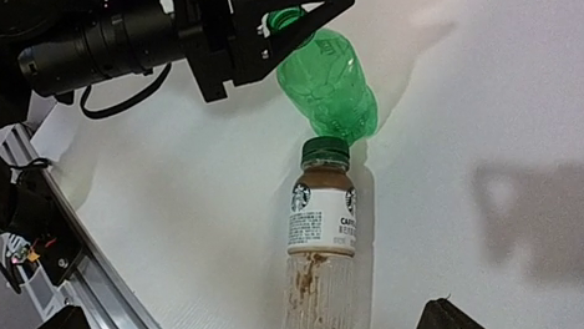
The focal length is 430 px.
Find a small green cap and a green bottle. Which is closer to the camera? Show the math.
Small green cap: at (320, 147), depth ≈ 34.1 cm
Green bottle: at (320, 75), depth ≈ 28.6 cm
Compare the depths: 28.6 < 34.1
Answer: green bottle
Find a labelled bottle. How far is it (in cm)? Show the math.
Position in the image: (320, 243)
Endpoints: (287, 244), (353, 247)
Size in pixels = √((353 - 287)² + (247 - 244)²) = 66 px
Real size ≈ 5.0 cm
Depth = focal length × real size / size in pixels = 430 × 5.0 / 66 = 32.6 cm
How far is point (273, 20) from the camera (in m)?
0.254
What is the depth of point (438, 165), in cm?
33.1
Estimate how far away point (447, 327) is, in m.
0.078
